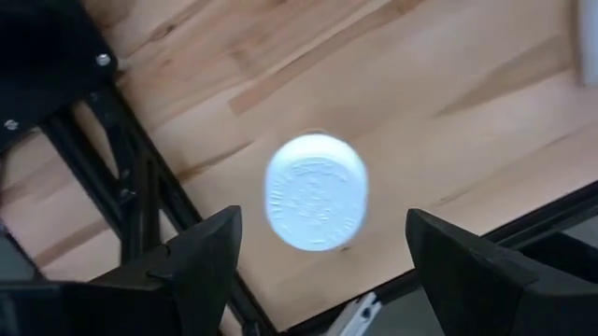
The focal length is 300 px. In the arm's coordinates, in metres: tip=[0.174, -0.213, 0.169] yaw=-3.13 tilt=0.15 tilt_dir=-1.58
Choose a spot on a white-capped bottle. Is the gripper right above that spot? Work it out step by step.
White-capped bottle: at (316, 192)
Going straight down, the gripper lands at: (321, 192)
Error right in the picture ≈ -0.003 m
Error up in the picture ≈ 0.000 m
Picture right, in the arm's axes = (cos(yaw), sin(yaw)) = (cos(-3.13), sin(-3.13)) = (-1.000, -0.012)
Picture up, in the arm's axes = (-sin(yaw), cos(yaw)) = (0.012, -1.000)
Move = error right * picture right + error up * picture up = -0.003 * (-1.000, -0.012) + 0.000 * (0.012, -1.000) = (0.003, 0.000) m
New position = tip + move = (0.174, -0.213) + (0.003, 0.000) = (0.177, -0.213) m
Length of the move = sqrt(0.003^2 + 0.000^2) = 0.003 m
Lined up (within 0.02 m)? 0.003 < 0.02, so yes
